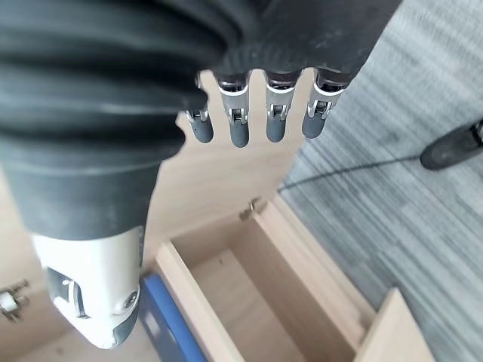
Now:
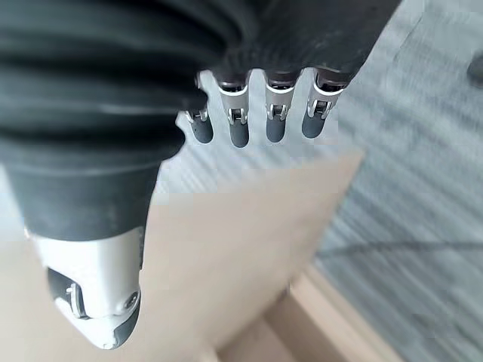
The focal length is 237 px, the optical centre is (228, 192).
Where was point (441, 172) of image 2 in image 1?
[409, 91]
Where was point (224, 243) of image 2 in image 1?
hidden
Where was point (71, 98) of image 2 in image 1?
on the gripper
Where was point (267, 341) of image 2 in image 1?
[230, 264]
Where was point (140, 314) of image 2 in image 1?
hidden
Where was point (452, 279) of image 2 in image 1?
[403, 200]
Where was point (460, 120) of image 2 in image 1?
[434, 36]
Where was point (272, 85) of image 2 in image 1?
on the gripper
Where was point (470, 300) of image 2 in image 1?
[417, 220]
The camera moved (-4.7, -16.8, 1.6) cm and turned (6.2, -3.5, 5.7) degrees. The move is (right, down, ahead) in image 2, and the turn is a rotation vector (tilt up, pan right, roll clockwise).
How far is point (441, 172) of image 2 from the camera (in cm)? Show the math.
In image 1: (409, 91)
Lens distortion: small
With the camera's turn undone = (409, 91) rotated by (-6.2, 3.5, -5.7) degrees = (414, 98)
Parallax in y = 98 - 172 = -74 px
Pixels from centre = 98 - 192 = -94 px
Depth = (focal length * move down - pixels from centre * move ahead) / parallax = (237 * (-16.8) - (-94) * 1.6) / (-74) = (-3981.6 - (-150.4)) / (-74) = -3831.2 / (-74) = 51.8 cm
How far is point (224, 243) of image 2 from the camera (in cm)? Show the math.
In image 1: hidden, so can't triangulate
Depth by eye: about 31.8 cm
